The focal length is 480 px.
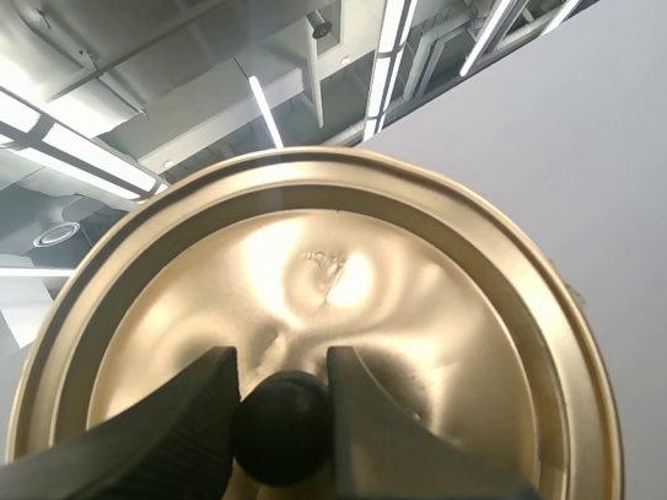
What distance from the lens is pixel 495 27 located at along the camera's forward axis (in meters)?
3.226

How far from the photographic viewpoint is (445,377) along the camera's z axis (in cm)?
13.3

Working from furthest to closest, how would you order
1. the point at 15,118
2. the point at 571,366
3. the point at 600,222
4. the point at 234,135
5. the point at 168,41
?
the point at 234,135
the point at 168,41
the point at 15,118
the point at 600,222
the point at 571,366

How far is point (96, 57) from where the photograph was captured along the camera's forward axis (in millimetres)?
1942

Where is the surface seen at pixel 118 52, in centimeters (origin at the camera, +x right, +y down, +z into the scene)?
(-89.6, -82.5, 196.8)

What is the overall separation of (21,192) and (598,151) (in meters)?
3.289

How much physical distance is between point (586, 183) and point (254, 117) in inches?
119.68

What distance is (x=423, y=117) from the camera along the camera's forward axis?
54.1cm

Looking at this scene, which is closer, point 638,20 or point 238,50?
point 638,20

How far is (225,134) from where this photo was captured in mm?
3281

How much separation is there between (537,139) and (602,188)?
0.088m

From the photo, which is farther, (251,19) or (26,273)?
(26,273)

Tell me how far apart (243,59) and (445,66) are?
6.399 ft

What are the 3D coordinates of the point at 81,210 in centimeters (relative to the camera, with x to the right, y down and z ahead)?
(-163.7, -25.5, 308.5)

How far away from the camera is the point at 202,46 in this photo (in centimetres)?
214.7

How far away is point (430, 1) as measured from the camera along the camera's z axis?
2990 mm

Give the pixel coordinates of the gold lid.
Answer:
(338, 273)

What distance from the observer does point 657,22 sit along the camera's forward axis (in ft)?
1.803
